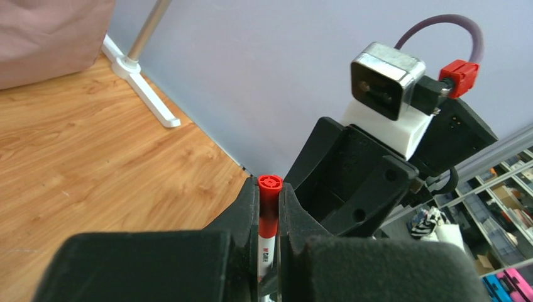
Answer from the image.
Estimate the distance between the fingertips and the marker. (Unit: cm)

1.7 cm.

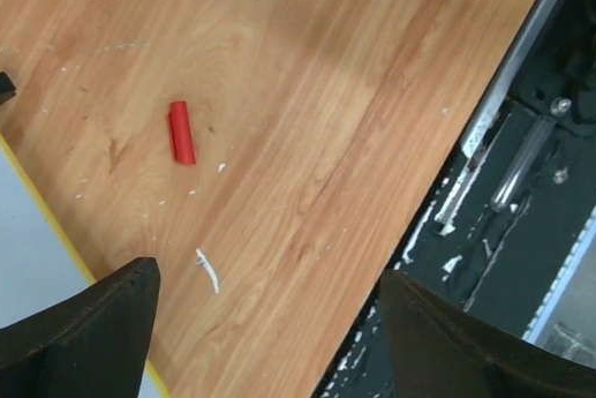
Estimate the distance between the fingertips and the red-ended marker. (Unit: cm)

19.3 cm.

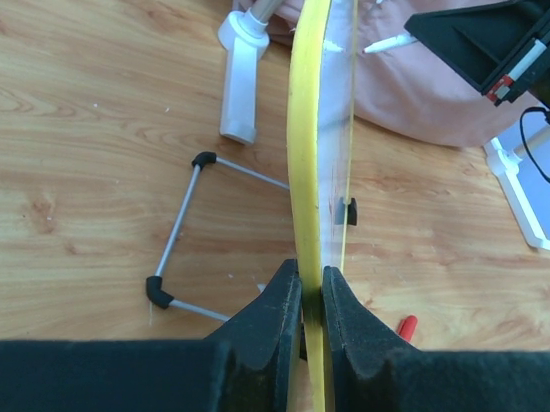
Estimate the distance between the fingertips and the red-ended marker at (410, 325). (Unit: cm)

30.7 cm.

